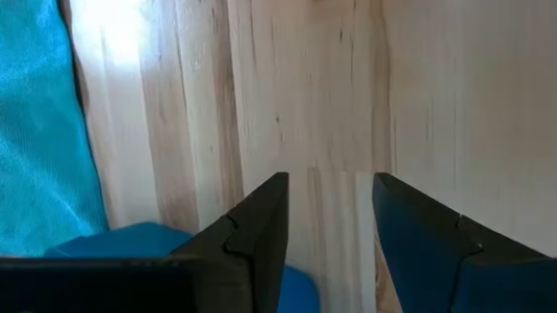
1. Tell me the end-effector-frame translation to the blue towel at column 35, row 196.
left: 25.0 cm, then down: 10.0 cm, then forward: 16.1 cm
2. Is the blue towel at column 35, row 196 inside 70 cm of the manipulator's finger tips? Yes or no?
yes
